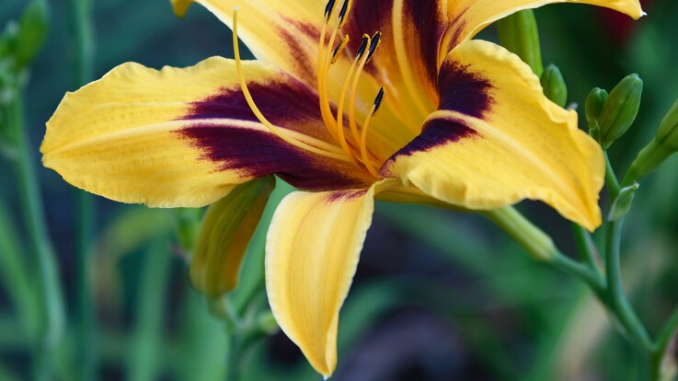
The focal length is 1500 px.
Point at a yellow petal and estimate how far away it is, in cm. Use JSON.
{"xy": [187, 134], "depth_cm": 34.8}
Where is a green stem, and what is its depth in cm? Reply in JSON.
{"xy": [82, 198], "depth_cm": 42.2}
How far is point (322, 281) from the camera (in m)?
0.316
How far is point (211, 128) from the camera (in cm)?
35.1
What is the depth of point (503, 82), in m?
0.330
